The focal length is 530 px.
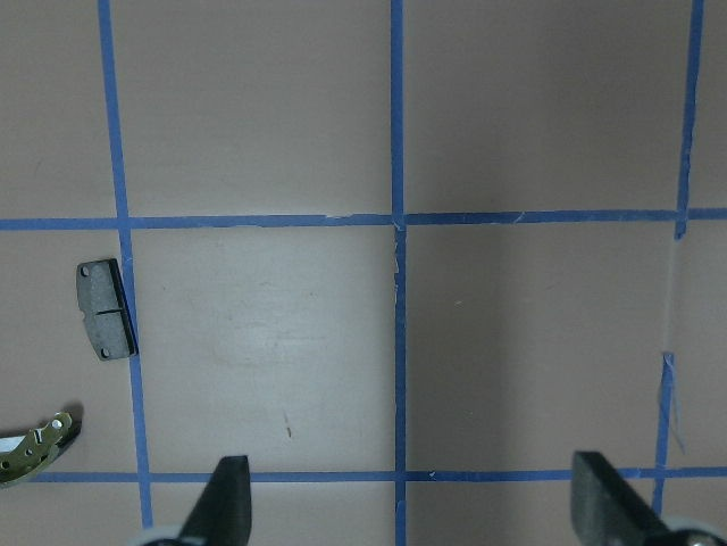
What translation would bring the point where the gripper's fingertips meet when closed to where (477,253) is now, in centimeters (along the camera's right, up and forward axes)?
(8.4, 7.7, 29.9)

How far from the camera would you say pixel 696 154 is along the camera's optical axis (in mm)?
444

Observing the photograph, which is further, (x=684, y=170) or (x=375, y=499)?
(x=375, y=499)

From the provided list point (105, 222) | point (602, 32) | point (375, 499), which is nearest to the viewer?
point (602, 32)

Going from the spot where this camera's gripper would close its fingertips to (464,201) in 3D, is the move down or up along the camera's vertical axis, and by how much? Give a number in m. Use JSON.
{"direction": "up", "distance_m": 0.120}

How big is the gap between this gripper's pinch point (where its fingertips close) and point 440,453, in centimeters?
35.0

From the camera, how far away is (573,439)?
48.5cm

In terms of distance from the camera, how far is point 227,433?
488 mm

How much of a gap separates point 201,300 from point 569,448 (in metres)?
0.36

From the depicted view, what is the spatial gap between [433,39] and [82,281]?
0.36 metres

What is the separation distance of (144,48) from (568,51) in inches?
13.79

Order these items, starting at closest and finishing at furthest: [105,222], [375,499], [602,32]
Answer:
[602,32] < [105,222] < [375,499]

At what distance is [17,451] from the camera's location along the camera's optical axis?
472 mm

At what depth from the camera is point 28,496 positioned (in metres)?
0.50

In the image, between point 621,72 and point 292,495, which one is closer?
point 621,72

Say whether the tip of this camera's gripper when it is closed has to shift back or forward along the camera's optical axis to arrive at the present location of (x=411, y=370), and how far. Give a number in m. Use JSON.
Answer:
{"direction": "forward", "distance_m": 0.316}

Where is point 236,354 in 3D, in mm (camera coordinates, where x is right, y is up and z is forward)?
(-117, -71, 476)

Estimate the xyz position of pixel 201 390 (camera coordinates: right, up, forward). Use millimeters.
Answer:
(-151, -106, 482)

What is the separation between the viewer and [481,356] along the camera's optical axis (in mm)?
474

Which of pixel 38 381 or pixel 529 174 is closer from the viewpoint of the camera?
pixel 529 174

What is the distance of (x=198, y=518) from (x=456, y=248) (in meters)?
0.37

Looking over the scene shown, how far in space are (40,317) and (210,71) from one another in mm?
267

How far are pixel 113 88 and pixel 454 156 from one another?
0.29m

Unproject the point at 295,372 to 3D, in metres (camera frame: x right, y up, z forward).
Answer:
(-0.064, -0.088, 0.478)

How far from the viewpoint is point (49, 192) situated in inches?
17.95

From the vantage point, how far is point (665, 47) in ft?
1.42

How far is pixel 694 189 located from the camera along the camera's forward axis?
1.471 ft
